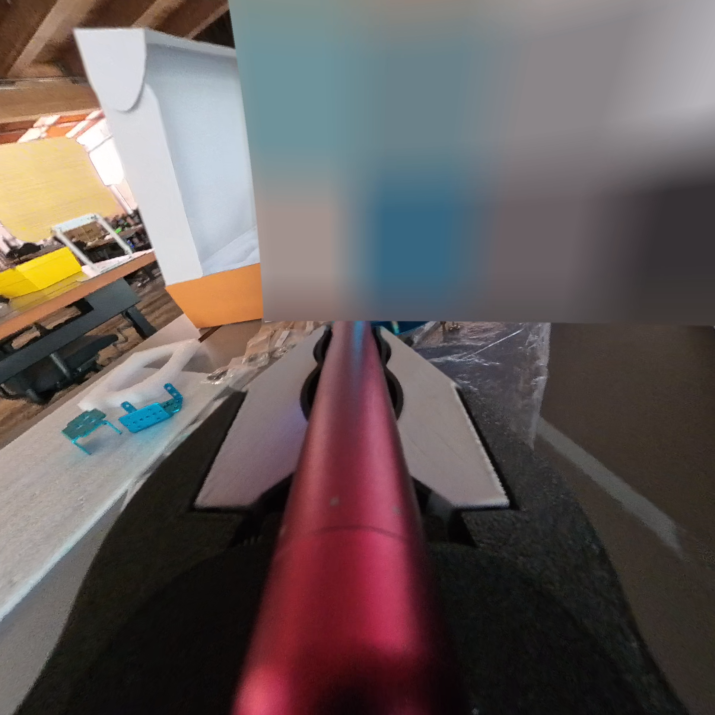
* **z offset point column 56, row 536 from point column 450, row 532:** 0.18m.
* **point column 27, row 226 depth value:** 0.90m.
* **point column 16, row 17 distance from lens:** 3.84m.
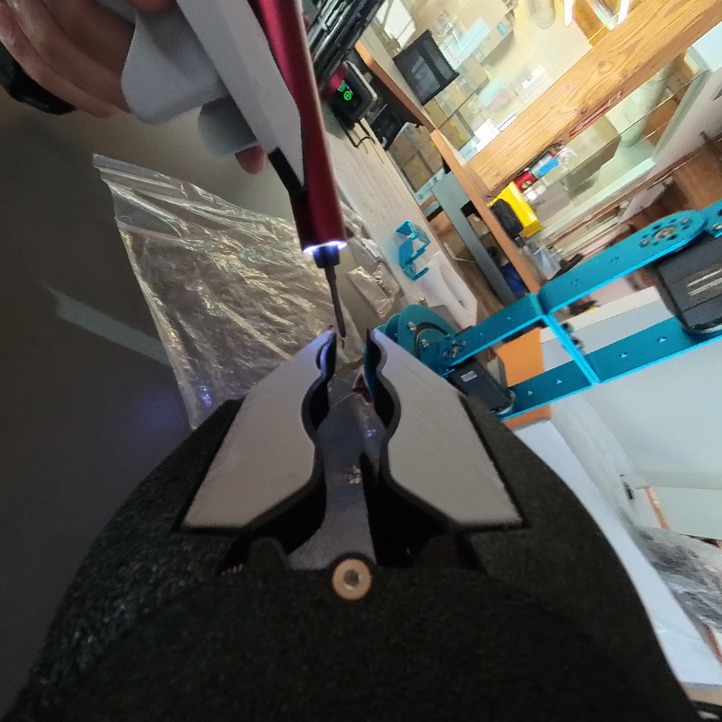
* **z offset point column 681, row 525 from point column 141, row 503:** 0.42m.
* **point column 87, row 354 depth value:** 0.14m.
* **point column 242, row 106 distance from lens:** 0.11m.
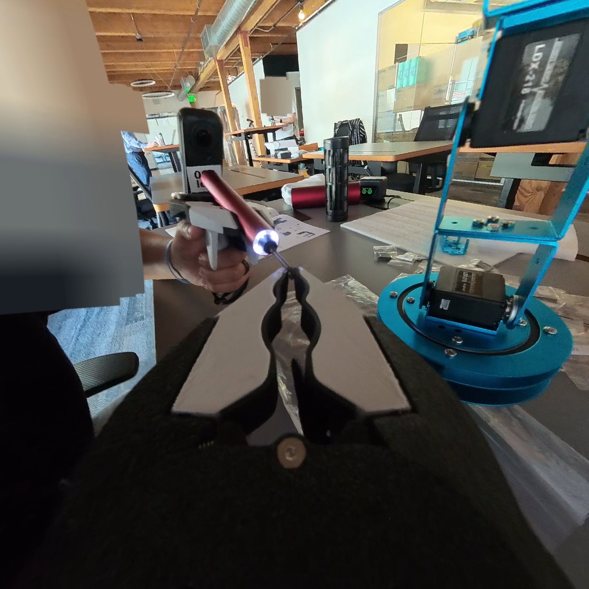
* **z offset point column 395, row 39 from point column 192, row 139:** 3.80m.
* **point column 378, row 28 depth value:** 4.21m.
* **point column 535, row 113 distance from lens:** 0.11m.
